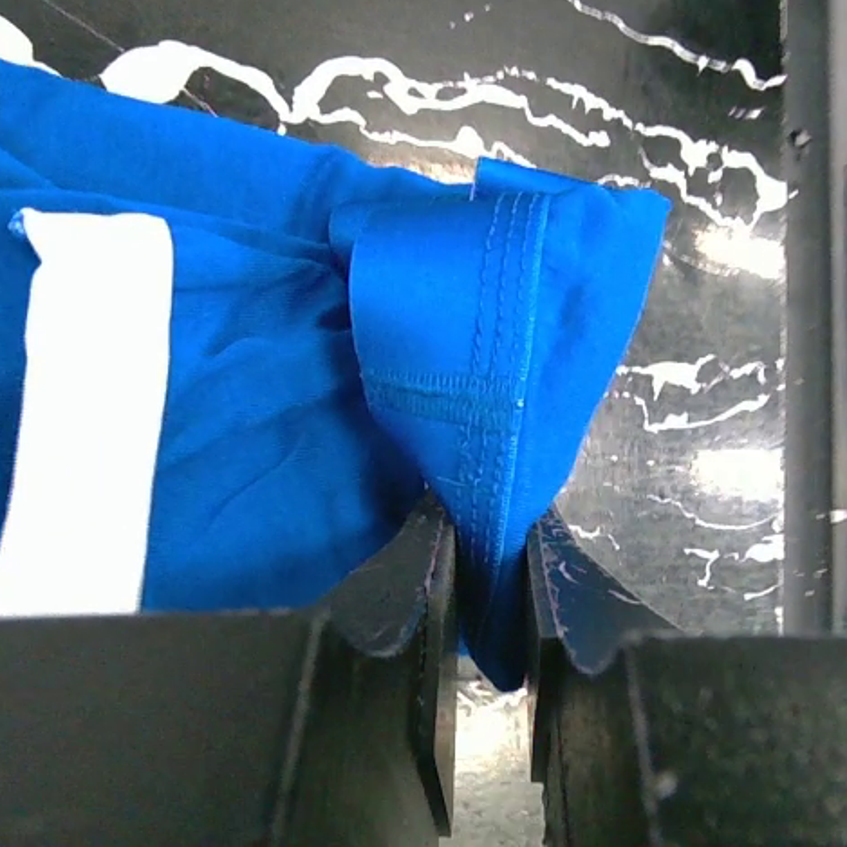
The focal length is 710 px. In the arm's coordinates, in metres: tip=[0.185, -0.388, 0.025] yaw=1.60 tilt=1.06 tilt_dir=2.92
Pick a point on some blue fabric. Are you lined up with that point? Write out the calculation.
Blue fabric: at (389, 331)
Where the gripper would land if lowered vertically: (470, 511)
Offset right in the picture ≈ -0.033 m
Offset up in the picture ≈ 0.027 m
Picture right, in the arm's axes = (cos(yaw), sin(yaw)) = (cos(1.60), sin(1.60)) = (-0.029, 1.000)
Picture up, in the arm's axes = (-sin(yaw), cos(yaw)) = (-1.000, -0.029)
Move = offset right × picture right + offset up × picture up = -0.033 × (-0.029, 1.000) + 0.027 × (-1.000, -0.029) = (-0.026, -0.034) m
New position = tip + move = (0.185, -0.388) + (-0.026, -0.034) = (0.159, -0.422) m
Length of the move = √((-0.026)² + (-0.034)²) = 0.043 m
Lined up (within 0.02 m)? 0.043 ≥ 0.02, so no
